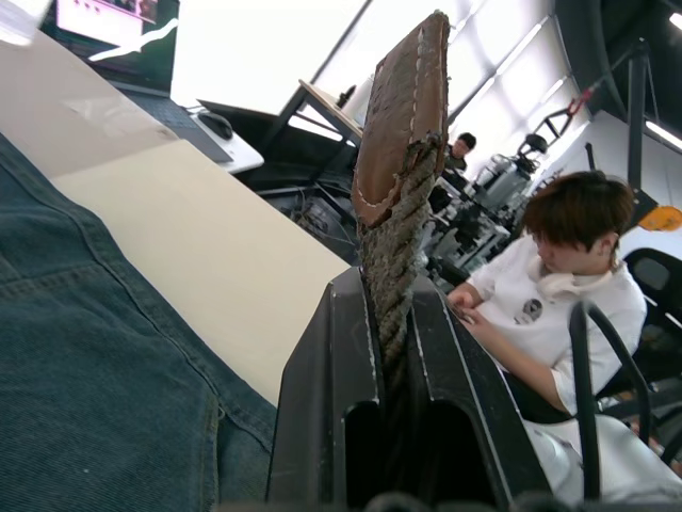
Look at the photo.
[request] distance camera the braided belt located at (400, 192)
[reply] Approximately 70 mm.
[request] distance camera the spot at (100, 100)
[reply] Approximately 487 mm.
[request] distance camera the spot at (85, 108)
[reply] Approximately 452 mm.
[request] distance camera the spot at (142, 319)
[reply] Approximately 274 mm.
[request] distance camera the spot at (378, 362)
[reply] Approximately 61 mm.
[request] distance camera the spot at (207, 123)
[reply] Approximately 1158 mm.
